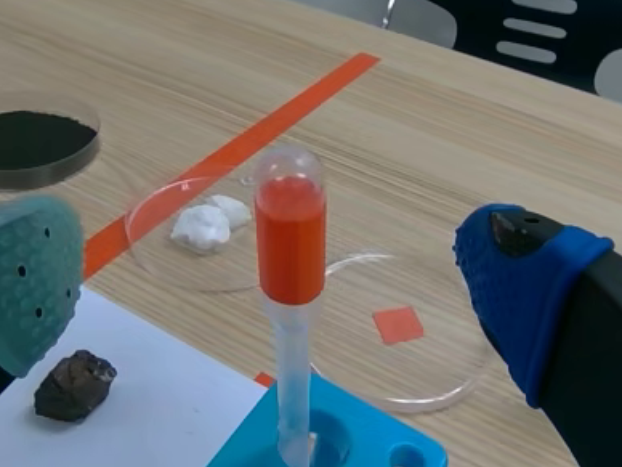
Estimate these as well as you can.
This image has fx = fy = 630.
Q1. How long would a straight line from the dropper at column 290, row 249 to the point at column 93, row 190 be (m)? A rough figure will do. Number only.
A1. 0.27

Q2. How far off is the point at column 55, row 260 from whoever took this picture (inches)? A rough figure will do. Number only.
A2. 5

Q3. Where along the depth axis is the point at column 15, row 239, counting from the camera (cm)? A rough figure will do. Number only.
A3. 11

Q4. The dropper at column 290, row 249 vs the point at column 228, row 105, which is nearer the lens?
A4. dropper at column 290, row 249

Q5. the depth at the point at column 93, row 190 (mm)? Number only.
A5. 350

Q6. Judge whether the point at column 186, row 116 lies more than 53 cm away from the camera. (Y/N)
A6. N.

